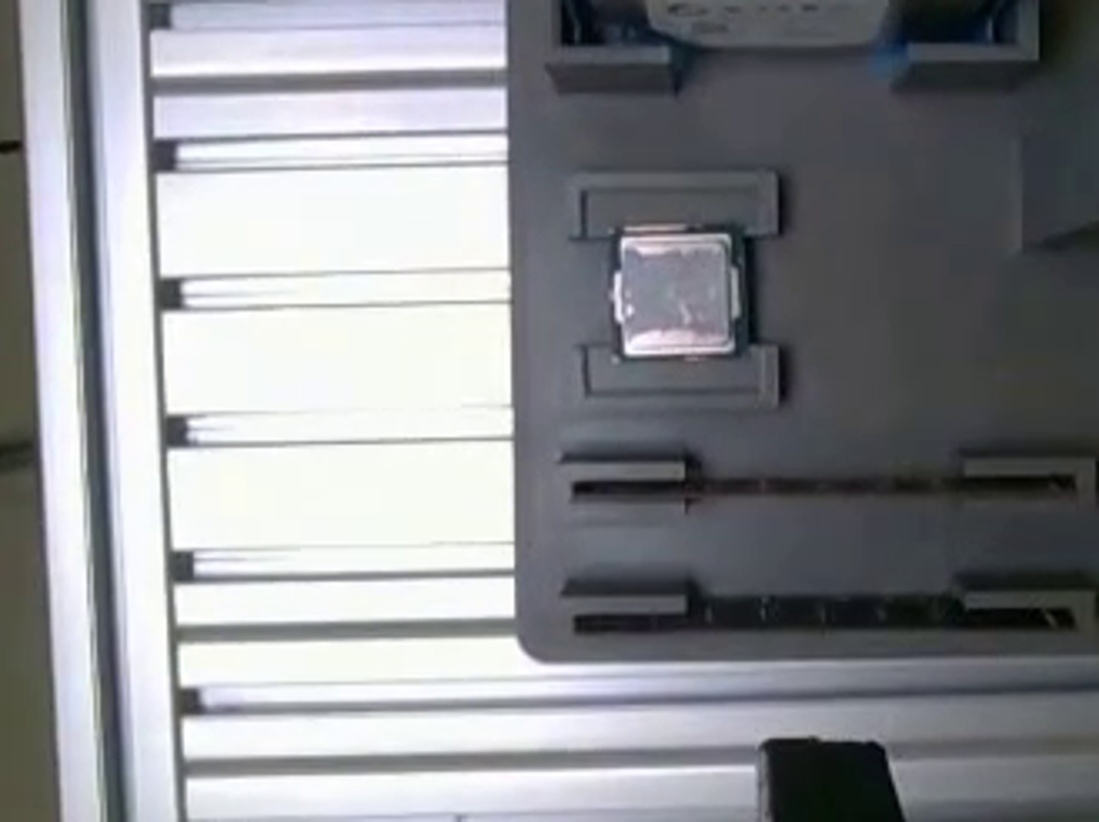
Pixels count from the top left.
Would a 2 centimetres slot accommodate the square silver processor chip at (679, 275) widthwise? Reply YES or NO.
NO.
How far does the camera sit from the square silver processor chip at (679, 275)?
Maybe 35.7 centimetres.
